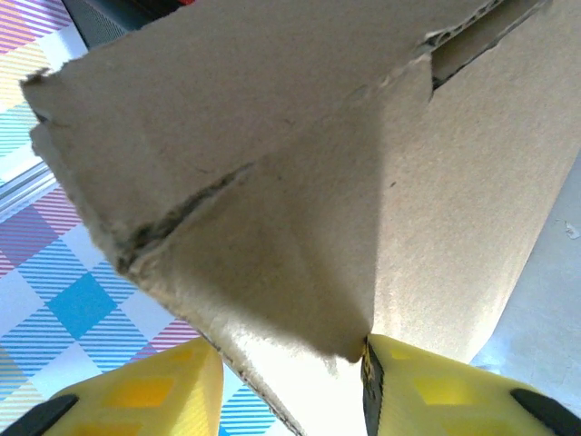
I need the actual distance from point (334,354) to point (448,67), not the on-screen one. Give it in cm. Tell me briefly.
Best guess: 7.5 centimetres.
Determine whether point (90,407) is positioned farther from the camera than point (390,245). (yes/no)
no
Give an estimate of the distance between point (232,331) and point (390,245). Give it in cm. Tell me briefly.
roughly 4.7 centimetres
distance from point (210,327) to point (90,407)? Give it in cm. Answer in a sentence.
It comes to 2.4 centimetres.
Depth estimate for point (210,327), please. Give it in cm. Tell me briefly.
Maybe 6.3 centimetres.
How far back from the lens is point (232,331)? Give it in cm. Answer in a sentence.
The depth is 6.7 centimetres.
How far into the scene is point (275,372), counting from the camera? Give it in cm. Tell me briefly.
About 8.3 centimetres from the camera.
